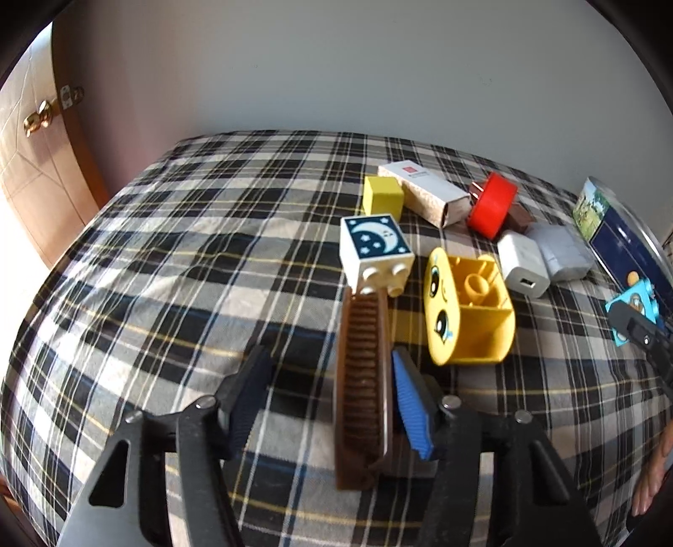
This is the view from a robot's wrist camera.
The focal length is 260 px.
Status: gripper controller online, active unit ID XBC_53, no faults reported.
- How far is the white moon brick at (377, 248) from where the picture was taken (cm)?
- 13.1 cm
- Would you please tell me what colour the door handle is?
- The door handle is a brassy gold colour.
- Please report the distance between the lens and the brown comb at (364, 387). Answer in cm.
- 10.9 cm
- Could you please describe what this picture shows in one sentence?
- A gripper's jaws reach in around a brush or comb on a checked cloth, with toy bricks, a small box, a white plug adapter and other small items nearby, and a door to the left.
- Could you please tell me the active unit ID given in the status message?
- The active unit ID is XBC_53.
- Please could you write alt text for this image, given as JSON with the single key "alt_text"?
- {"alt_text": "Wrist-camera view of dark gripper jaws over a checked fabric surface scattered with toy blocks and small household items."}
